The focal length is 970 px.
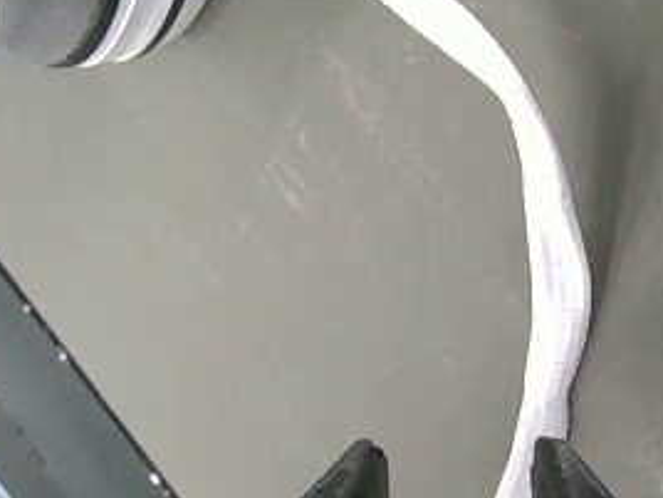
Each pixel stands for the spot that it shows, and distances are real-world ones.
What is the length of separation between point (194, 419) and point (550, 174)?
0.588ft

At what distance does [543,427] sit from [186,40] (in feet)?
0.397

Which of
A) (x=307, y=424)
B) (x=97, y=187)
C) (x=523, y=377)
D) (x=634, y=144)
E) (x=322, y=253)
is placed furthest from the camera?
(x=97, y=187)

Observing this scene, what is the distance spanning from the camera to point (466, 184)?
0.188 meters

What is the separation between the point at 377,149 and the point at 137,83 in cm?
8.2

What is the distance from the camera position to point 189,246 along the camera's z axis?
0.881 feet

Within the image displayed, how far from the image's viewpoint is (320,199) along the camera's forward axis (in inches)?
8.74

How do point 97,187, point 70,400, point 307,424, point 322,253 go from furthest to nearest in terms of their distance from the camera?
point 70,400
point 97,187
point 307,424
point 322,253

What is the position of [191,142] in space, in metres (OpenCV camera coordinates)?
(-0.033, -0.026, 0.250)

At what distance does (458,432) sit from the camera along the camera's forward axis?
0.217m

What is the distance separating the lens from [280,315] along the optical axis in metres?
0.250

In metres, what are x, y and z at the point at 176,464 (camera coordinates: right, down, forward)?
(-0.050, 0.071, 0.325)

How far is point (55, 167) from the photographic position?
1.002 ft

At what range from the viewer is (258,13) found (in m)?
0.214

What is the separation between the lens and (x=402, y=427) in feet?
0.758

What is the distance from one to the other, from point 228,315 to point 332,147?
0.073 meters

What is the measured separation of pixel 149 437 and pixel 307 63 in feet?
0.551

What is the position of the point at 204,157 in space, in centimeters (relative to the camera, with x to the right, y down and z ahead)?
(-3.0, -2.2, 24.8)

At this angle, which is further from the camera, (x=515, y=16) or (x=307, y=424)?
(x=307, y=424)

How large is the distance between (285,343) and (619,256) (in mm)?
108

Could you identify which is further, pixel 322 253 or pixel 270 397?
pixel 270 397

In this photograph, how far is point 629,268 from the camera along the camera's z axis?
167 mm
